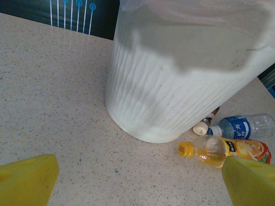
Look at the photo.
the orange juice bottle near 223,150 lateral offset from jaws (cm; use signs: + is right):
+16.2
